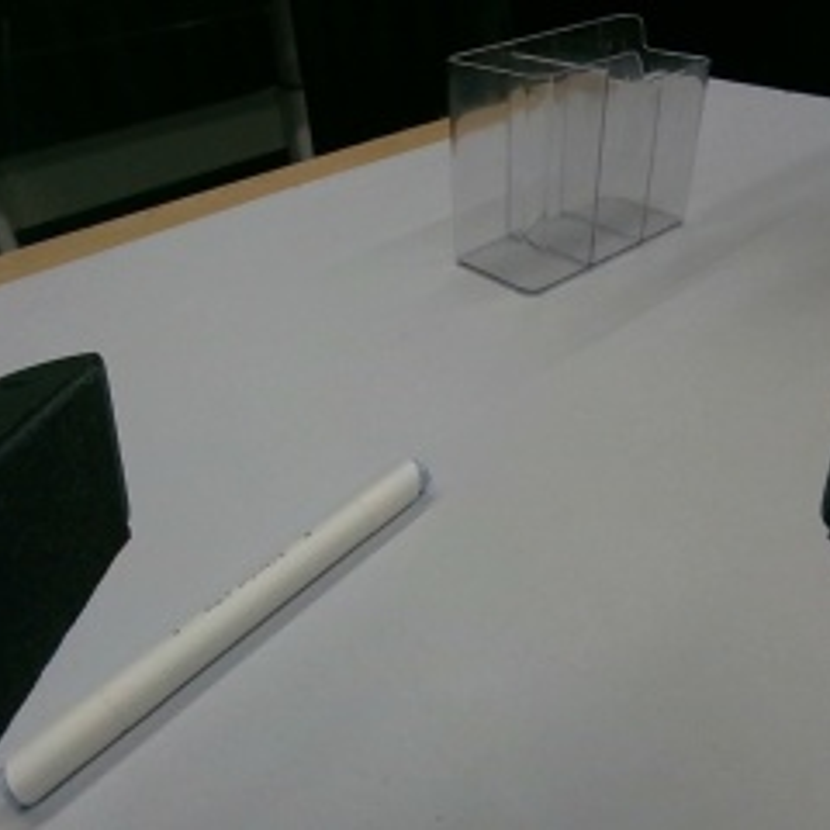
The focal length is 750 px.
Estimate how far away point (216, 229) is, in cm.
47.1
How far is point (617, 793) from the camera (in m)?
0.175
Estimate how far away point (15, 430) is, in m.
0.071
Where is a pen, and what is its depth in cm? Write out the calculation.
Position in the image: (223, 631)
Endpoints: (9, 792), (420, 465)
Apparent size = sqrt((420 - 9)^2 + (792 - 465)^2) = 525 px
Physical size: about 14.4 cm
Distance from the camera = focal length * physical size / apparent size = 750 * 14.4 / 525 = 20.6 cm
